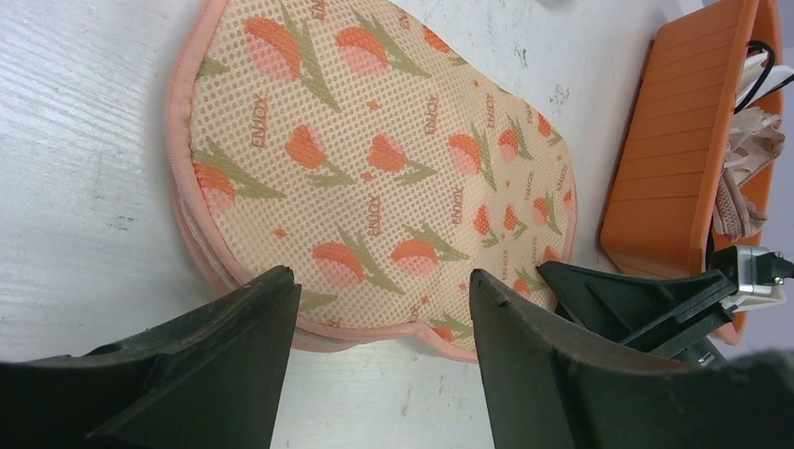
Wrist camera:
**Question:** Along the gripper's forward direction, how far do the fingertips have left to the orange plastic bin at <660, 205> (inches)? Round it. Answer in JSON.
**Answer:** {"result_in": 8}

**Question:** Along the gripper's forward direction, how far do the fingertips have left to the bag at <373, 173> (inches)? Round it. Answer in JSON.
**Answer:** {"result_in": 3}

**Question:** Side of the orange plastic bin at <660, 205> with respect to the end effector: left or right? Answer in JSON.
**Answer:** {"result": "right"}

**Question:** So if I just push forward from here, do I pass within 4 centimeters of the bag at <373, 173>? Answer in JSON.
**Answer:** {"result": true}

